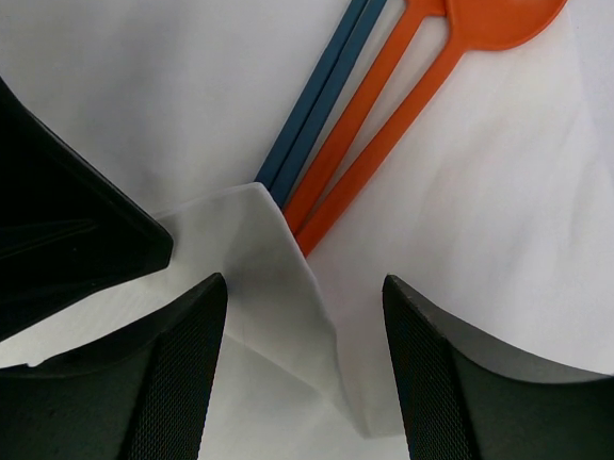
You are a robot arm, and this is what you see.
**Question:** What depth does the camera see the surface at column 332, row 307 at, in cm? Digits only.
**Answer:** 15.9

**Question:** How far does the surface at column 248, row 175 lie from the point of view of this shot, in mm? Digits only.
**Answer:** 156

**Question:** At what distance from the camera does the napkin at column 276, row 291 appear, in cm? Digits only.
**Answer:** 15.7

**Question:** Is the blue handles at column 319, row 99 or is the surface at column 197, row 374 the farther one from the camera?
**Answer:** blue handles at column 319, row 99

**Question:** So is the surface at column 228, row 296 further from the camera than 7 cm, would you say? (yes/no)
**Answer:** yes

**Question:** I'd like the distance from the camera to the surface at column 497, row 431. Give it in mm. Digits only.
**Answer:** 59

